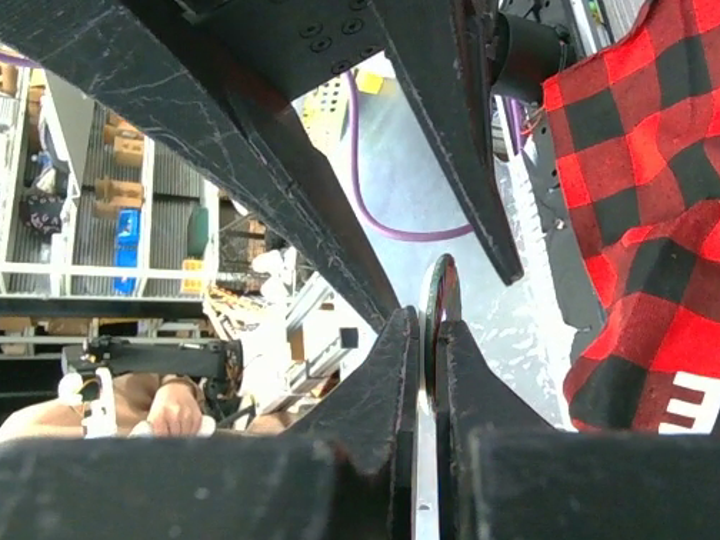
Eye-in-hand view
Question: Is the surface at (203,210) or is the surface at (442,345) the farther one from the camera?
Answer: The surface at (203,210)

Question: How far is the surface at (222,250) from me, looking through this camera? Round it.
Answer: 3.3 m

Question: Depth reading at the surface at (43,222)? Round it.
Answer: 3.4 m

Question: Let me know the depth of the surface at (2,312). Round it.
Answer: 3.4 m

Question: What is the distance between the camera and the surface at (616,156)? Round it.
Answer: 0.4 m

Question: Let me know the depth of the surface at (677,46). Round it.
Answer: 0.4 m

